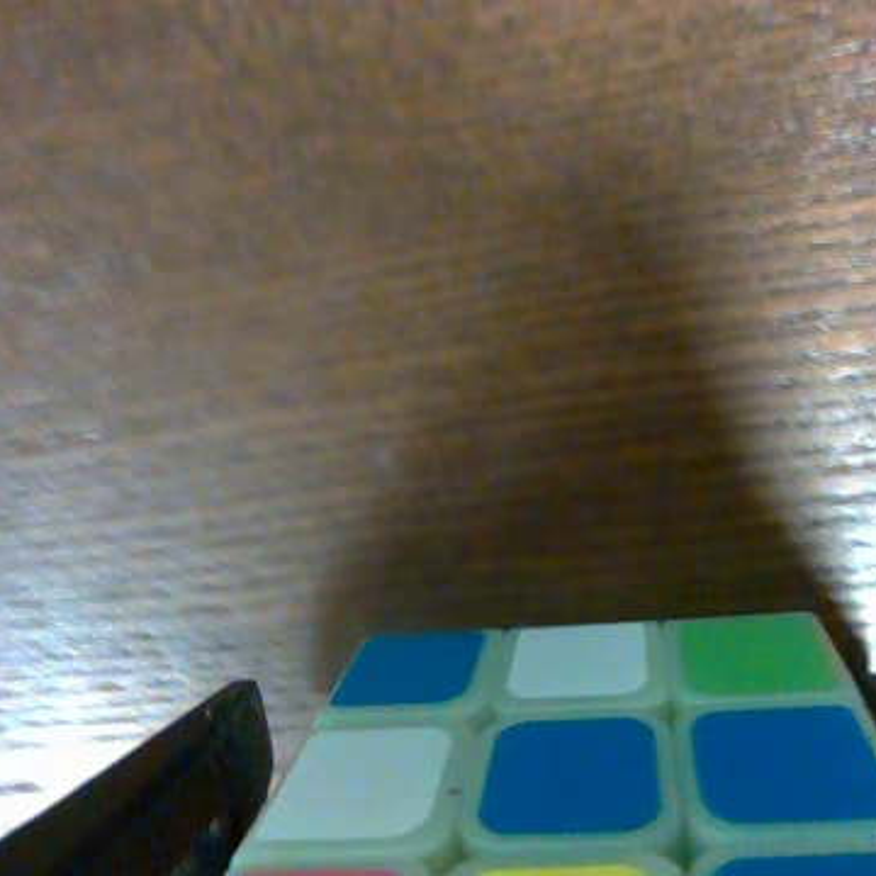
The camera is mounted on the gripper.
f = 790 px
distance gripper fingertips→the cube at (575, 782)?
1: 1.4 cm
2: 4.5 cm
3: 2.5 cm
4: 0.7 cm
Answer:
3
